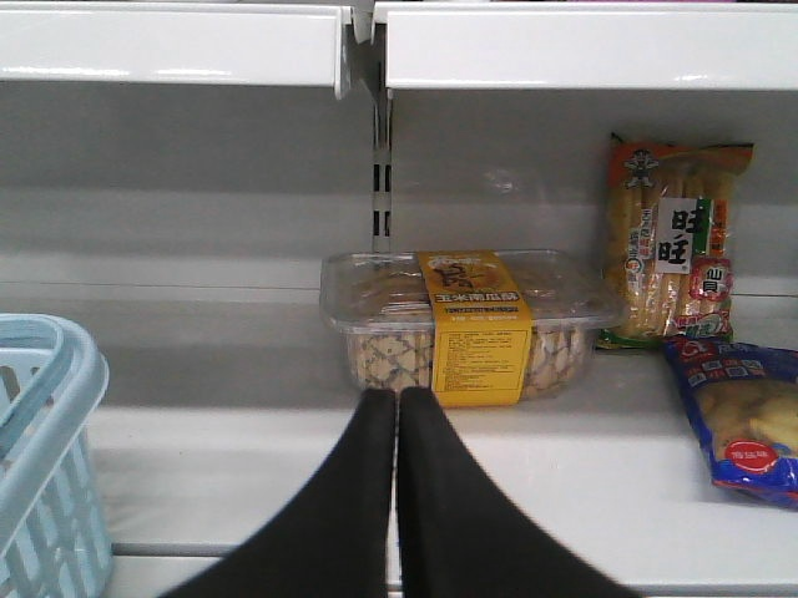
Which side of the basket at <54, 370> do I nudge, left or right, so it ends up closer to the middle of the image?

Left.

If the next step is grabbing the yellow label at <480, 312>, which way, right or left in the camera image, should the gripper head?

Right.

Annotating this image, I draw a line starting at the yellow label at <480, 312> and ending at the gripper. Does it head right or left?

Left.

